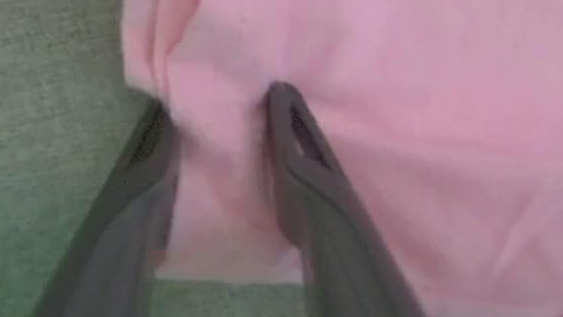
Q: Compared with the surface at column 258, row 40, is the surface at column 452, row 240 closer to the camera?
A: no
Q: I want to know how far the surface at column 75, row 157 is from the camera. Use millimetres.
A: That's 90 millimetres.
Q: How far is the surface at column 417, row 32 from me, looking through this camera (millimetres)?
A: 107 millimetres, roughly.
Q: I'd like to know the distance between the surface at column 417, row 32 and the surface at column 452, row 240. Use millimetres.
A: Roughly 45 millimetres.
Q: i need the depth for the surface at column 544, row 272
Use millimetres.
A: Roughly 121 millimetres.
Q: Which sits further from the lens, the surface at column 446, row 77 or the surface at column 152, row 0?
A: The surface at column 446, row 77 is further away.
